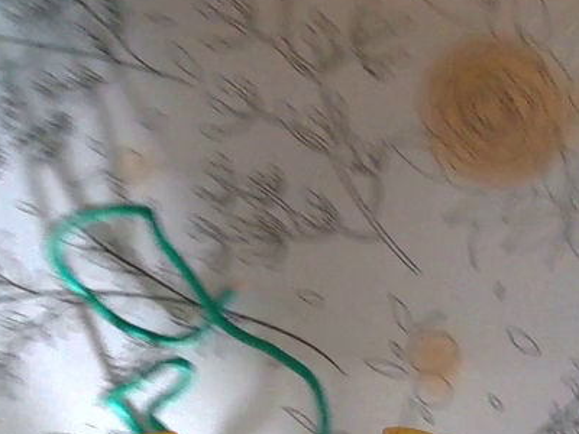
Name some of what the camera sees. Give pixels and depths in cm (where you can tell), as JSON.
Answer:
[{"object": "tablecloth", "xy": [531, 332], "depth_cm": 14.9}, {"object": "green cable", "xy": [217, 320]}]

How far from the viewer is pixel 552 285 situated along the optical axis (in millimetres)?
150

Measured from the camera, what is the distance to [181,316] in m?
0.146

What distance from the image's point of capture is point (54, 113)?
0.146 metres

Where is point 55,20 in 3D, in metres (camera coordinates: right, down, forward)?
(-0.061, -0.051, 0.147)

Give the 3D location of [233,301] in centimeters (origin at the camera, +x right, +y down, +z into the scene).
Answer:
(-1.5, 2.2, 14.7)

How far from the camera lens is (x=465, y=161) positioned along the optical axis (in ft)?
0.491

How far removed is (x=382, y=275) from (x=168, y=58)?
3.12 inches

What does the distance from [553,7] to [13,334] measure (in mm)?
165

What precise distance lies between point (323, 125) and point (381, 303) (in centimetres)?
4.9

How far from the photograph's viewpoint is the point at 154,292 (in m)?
0.146

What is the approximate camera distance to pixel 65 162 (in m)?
0.146

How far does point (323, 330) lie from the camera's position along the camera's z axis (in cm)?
14.7

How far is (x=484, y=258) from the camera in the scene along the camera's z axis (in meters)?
0.149

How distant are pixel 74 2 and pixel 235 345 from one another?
3.87 inches
